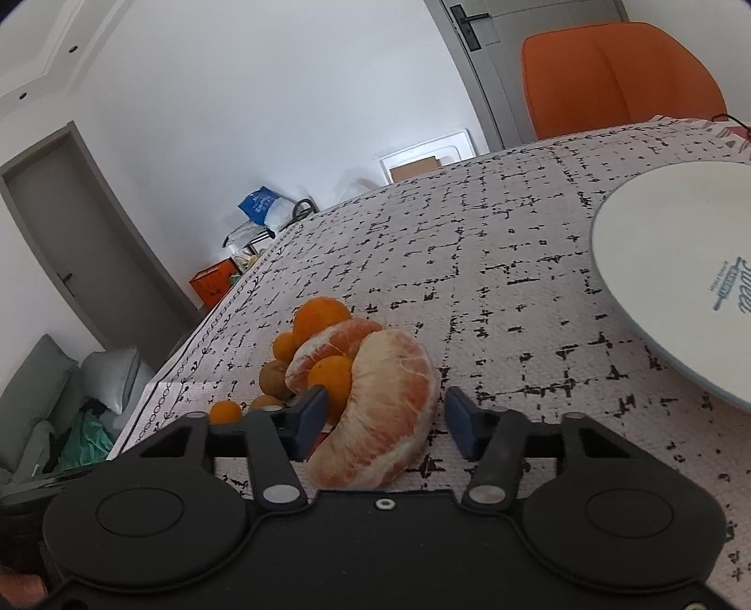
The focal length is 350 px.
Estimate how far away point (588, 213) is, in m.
0.229
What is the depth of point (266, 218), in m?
1.765
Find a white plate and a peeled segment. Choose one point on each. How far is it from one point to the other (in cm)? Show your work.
White plate: pixel (671, 236), depth ≈ 15.6 cm
Peeled segment: pixel (384, 424), depth ≈ 14.7 cm
Offset across the image ≈ 19.7 cm
Depth offset = 15.6 - 14.7 = 0.9 cm
Total distance = √(offset across the image² + depth offset²) = √(19.7² + 0.9²) = 19.7 cm
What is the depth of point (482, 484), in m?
0.060
